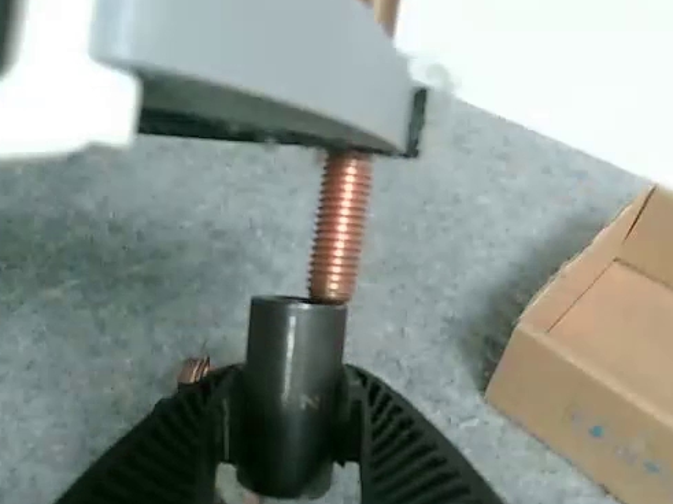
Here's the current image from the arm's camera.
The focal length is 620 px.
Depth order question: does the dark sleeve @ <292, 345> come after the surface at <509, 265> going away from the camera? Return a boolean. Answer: false
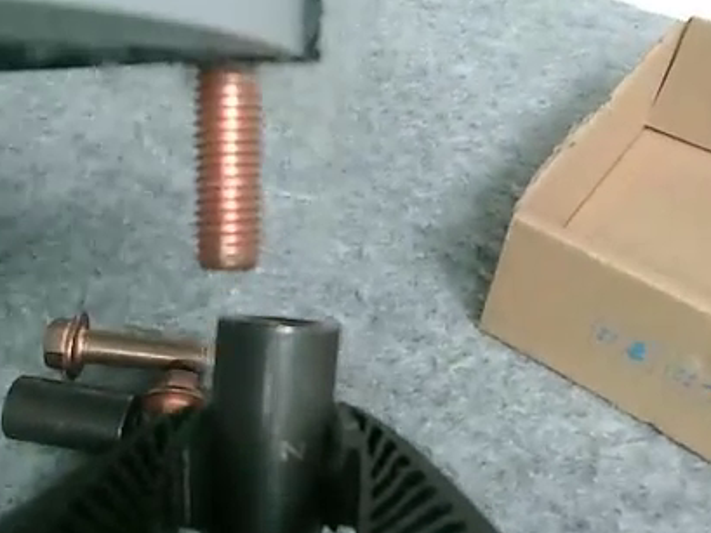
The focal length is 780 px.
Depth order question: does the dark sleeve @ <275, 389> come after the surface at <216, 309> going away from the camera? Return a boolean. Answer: false
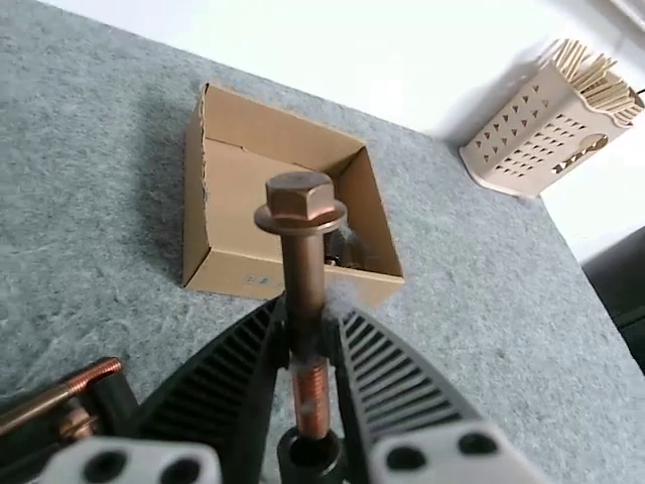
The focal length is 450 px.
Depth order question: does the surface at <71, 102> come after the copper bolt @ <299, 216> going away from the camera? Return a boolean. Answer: true
